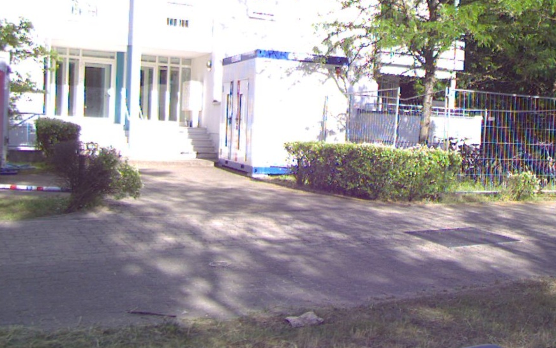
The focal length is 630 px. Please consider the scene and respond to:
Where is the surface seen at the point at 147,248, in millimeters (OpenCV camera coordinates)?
(-1296, 709, 6387)

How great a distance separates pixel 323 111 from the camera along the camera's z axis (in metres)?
15.6

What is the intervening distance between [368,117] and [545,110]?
1145cm

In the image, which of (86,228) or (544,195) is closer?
(86,228)

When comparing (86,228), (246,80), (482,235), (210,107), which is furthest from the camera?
(210,107)

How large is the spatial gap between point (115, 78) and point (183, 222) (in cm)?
1509

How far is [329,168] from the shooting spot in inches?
451

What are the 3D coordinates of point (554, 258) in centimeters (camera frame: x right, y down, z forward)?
(307, 91, 686)

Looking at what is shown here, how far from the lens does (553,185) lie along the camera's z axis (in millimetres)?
12790

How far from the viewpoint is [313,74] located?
1542cm

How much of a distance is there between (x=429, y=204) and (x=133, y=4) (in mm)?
11913

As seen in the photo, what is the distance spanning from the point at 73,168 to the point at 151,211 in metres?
1.16

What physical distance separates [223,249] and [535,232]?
172 inches

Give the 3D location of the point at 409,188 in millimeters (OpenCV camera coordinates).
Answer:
(2253, 223, 10646)

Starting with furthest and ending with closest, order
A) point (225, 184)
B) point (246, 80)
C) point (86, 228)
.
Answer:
1. point (246, 80)
2. point (225, 184)
3. point (86, 228)

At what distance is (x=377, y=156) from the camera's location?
1018 cm

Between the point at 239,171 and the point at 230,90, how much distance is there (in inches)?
88.5

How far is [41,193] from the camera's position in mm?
9281

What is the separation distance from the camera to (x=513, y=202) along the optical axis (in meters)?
10.8

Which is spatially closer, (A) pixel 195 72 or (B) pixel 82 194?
(B) pixel 82 194

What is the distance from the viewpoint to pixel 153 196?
949cm

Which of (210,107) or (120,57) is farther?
(120,57)

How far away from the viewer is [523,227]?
8.53 meters
